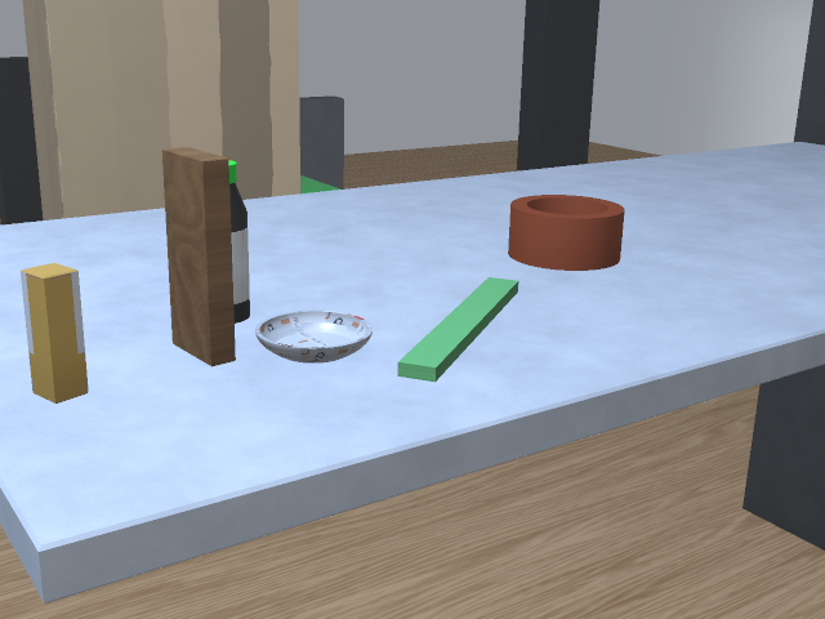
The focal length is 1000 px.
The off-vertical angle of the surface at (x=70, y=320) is 0 degrees.
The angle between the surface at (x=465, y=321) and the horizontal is 0 degrees.
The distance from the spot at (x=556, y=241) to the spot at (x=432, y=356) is 28.0 cm.
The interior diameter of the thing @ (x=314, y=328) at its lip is 7.4 cm.
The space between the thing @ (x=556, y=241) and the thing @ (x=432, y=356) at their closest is 8.2 cm.
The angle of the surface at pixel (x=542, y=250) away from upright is 0 degrees.
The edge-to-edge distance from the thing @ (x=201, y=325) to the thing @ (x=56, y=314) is 8.1 cm.
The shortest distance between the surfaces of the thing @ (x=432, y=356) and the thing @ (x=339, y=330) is 3.0 cm.
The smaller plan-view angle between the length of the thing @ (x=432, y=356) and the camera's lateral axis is 70 degrees.
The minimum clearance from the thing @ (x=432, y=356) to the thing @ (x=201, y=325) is 11.0 cm.
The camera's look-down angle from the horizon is 18 degrees.
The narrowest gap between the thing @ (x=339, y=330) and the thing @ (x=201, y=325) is 1.6 cm.
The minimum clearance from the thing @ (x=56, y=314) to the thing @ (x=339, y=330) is 11.4 cm.
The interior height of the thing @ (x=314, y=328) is 1.3 cm.
